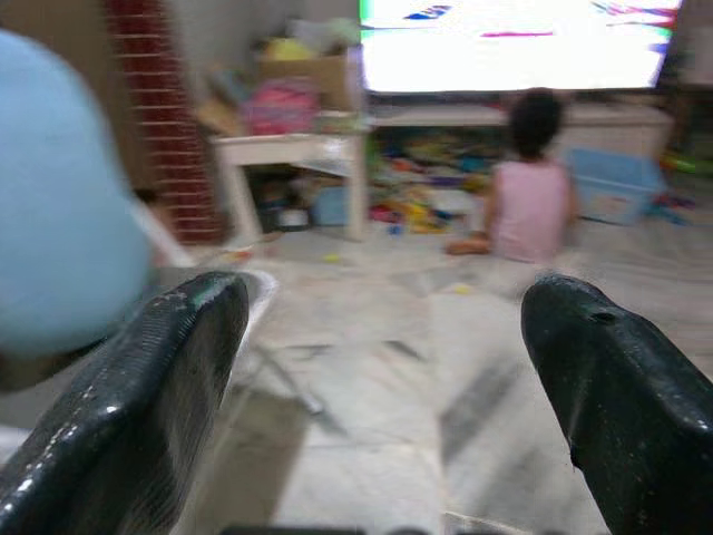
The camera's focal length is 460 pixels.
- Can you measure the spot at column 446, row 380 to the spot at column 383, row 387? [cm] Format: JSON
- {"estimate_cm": 15.0}
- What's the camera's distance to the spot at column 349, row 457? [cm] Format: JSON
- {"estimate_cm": 93.0}
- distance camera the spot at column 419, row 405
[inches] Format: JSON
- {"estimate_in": 40.4}
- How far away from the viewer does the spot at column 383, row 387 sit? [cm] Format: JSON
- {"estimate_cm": 107.3}
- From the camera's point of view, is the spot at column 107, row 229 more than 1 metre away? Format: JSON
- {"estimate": false}
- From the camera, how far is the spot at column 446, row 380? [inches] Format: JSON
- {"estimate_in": 42.5}
